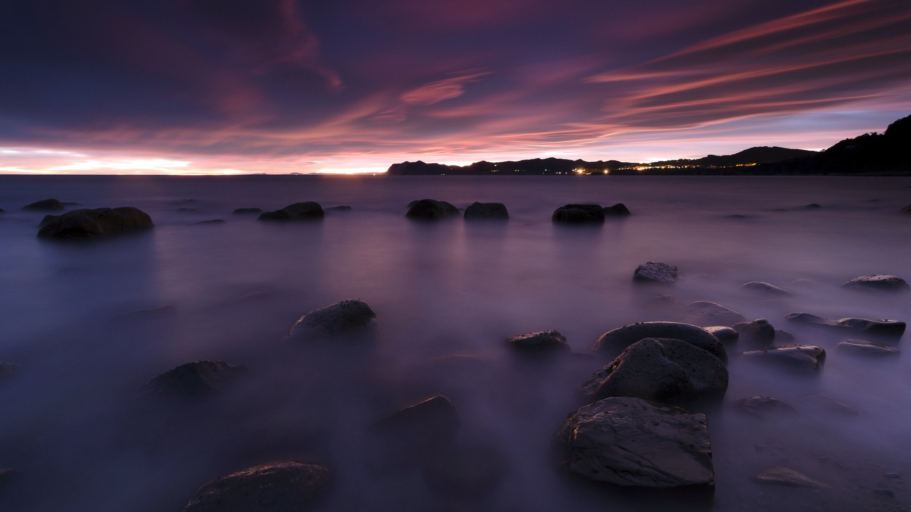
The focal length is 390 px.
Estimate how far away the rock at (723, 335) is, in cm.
377.9
